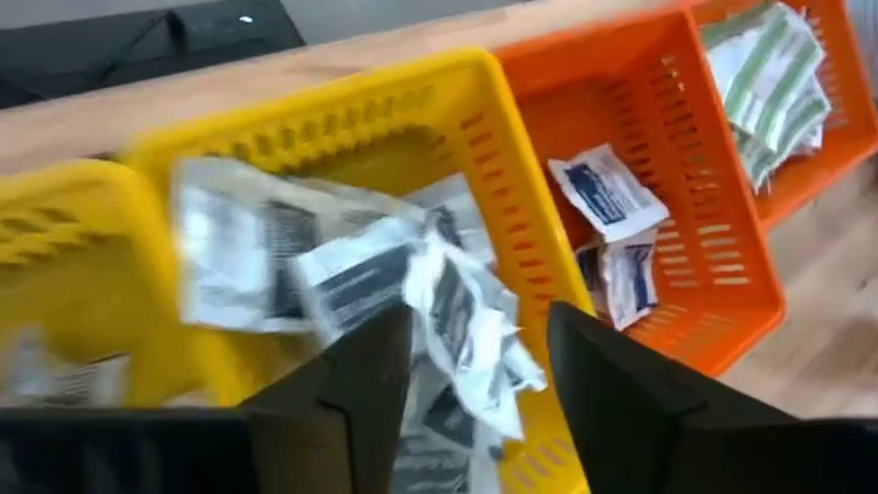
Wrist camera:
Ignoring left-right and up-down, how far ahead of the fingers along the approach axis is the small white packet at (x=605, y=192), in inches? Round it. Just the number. 5
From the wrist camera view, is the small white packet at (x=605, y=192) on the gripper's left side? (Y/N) N
